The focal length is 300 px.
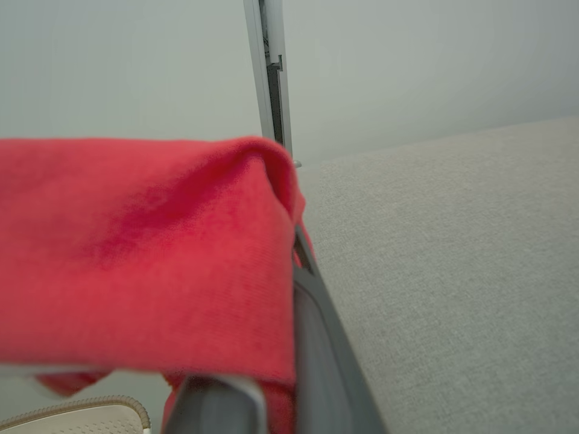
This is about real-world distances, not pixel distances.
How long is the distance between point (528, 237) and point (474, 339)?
142 millimetres

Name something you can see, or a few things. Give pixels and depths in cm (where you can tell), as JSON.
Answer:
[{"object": "seat", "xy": [498, 252], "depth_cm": 27.9}, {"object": "red garment", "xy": [88, 252]}]

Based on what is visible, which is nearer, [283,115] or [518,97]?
[283,115]

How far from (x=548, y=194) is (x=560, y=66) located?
2.756ft

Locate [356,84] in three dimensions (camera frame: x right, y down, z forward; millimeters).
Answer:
(163, -325, 721)

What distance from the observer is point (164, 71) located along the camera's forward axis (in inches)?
23.11

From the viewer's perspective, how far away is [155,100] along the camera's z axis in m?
0.609

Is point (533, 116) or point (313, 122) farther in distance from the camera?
point (533, 116)

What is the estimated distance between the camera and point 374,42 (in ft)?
2.219

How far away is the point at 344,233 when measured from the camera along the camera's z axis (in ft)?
1.085

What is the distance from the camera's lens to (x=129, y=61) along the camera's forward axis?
0.559 m

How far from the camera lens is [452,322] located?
22.9 cm

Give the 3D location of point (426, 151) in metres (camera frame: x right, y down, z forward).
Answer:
(0.221, -0.106, 0.482)

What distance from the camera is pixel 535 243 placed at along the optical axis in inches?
11.13

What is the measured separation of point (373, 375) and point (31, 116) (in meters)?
0.742

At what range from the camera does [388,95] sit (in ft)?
2.500

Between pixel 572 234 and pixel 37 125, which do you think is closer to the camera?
pixel 572 234

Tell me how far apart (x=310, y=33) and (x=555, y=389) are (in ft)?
2.253
